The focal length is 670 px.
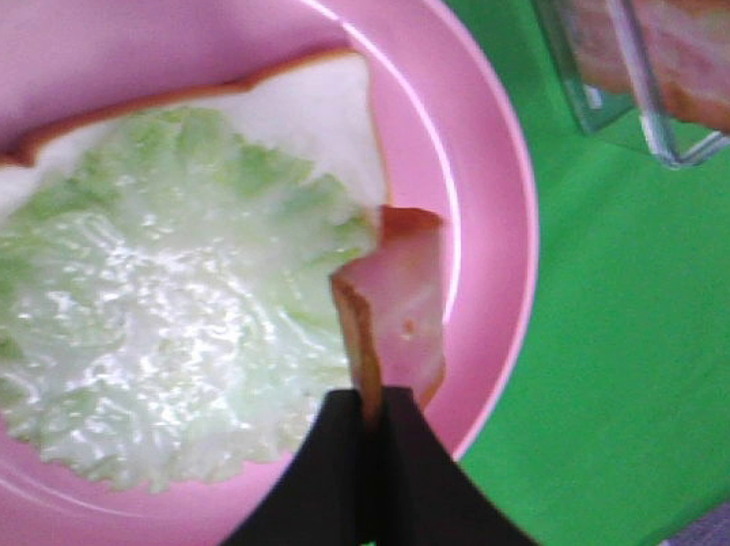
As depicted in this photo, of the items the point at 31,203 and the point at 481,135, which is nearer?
the point at 31,203

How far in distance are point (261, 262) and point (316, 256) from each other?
1.6 cm

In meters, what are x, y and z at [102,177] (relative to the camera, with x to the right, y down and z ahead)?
(-0.070, -0.026, 0.179)

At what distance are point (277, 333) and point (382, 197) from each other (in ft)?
0.175

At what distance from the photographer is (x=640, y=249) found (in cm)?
29.2

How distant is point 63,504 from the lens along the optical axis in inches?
8.19

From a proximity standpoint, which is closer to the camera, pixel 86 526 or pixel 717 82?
pixel 717 82

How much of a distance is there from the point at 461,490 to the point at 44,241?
13.8 centimetres

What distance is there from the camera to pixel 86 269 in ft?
0.595

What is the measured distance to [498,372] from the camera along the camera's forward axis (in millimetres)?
243

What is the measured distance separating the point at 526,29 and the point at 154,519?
0.700 ft

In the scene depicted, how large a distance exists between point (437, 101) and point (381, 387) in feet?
0.426

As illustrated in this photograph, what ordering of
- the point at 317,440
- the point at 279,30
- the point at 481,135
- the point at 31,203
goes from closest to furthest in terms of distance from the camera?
the point at 317,440
the point at 31,203
the point at 279,30
the point at 481,135

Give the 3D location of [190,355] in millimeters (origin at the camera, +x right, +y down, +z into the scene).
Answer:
(-51, 24, 199)

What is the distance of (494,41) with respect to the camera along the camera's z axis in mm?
241

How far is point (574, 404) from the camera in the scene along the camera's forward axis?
300 millimetres

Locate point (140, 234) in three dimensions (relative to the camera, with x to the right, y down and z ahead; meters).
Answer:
(-0.061, -0.011, 0.184)

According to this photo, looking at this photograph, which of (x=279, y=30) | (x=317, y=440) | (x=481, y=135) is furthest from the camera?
(x=481, y=135)

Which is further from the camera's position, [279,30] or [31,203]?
[279,30]

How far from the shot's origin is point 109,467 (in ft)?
0.665

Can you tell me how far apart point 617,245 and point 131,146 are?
20.2cm

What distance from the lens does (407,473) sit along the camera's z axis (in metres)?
0.087

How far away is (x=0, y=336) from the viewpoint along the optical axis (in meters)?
0.178
